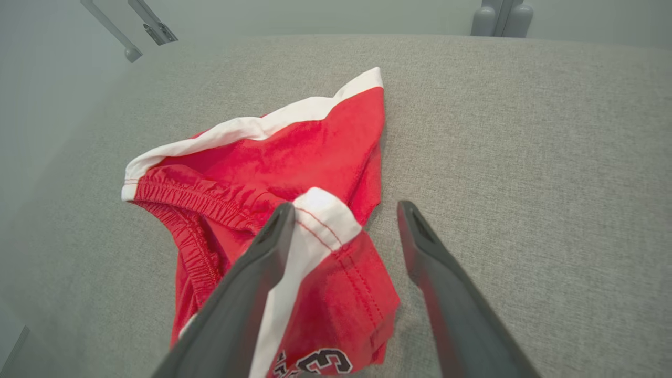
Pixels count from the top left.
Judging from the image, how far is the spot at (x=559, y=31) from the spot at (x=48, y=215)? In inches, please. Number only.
35.4

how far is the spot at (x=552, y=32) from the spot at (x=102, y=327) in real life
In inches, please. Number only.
32.2

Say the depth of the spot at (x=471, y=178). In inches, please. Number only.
8.2

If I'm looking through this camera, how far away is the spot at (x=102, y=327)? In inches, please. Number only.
9.8

